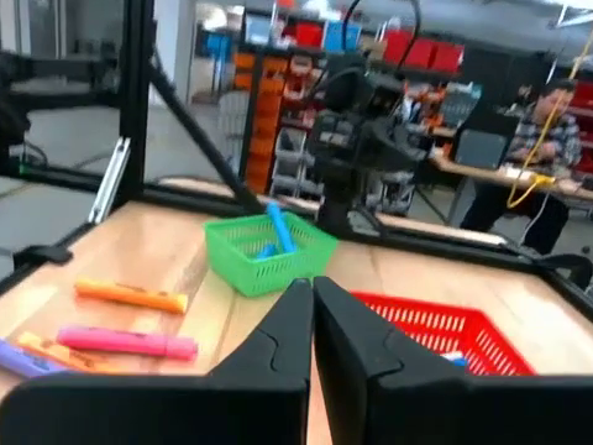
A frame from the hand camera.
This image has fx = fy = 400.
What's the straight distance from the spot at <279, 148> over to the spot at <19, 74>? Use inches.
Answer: 66.9 inches
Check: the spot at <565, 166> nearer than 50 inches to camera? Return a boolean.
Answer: false
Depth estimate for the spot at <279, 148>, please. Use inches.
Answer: 89.5 inches
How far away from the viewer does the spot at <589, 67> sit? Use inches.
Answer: 151.2 inches
